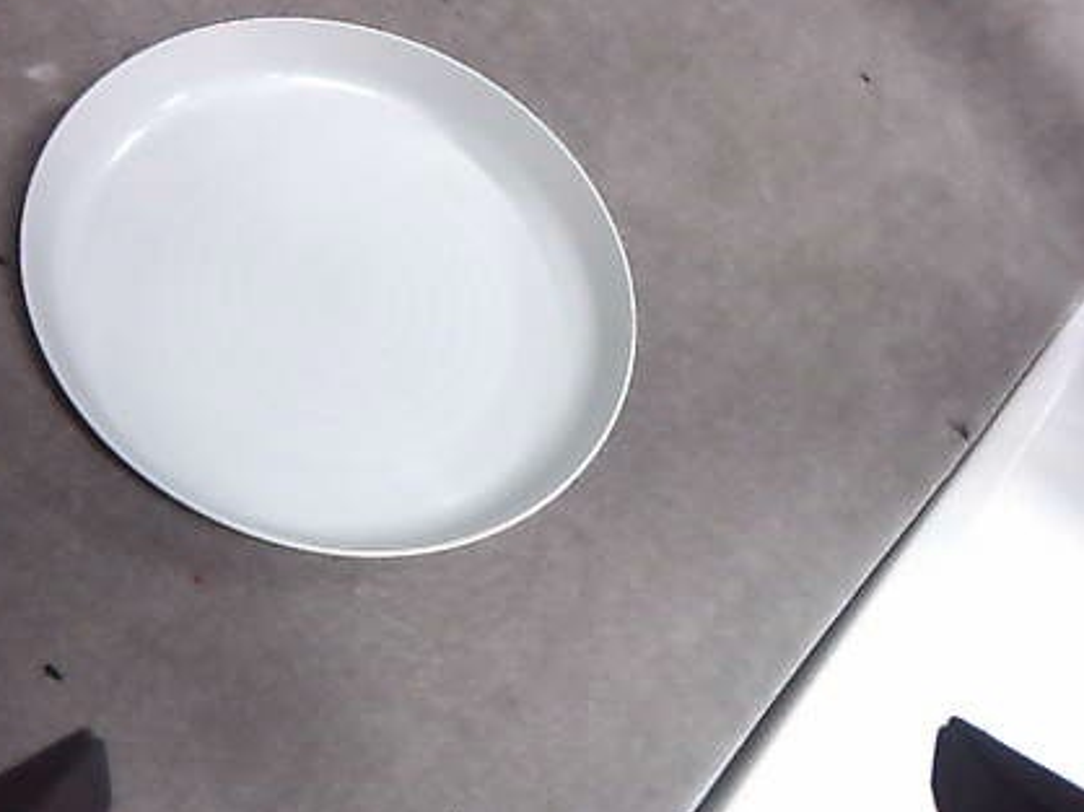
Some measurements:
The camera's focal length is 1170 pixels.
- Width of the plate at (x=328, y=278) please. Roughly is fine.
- 19 cm
